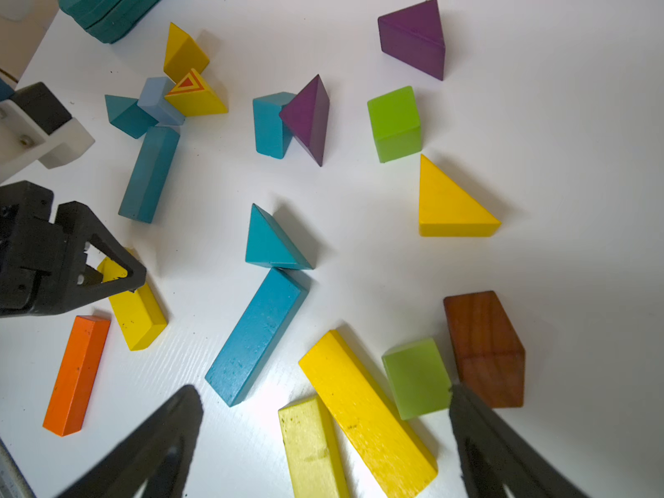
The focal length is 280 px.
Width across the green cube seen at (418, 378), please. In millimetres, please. 30 mm.
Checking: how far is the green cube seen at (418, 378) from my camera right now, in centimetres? 14.6 cm.
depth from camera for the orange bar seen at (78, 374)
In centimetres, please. 24.3 cm.
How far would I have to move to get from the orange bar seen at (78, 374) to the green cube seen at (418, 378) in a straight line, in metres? 0.283 m.
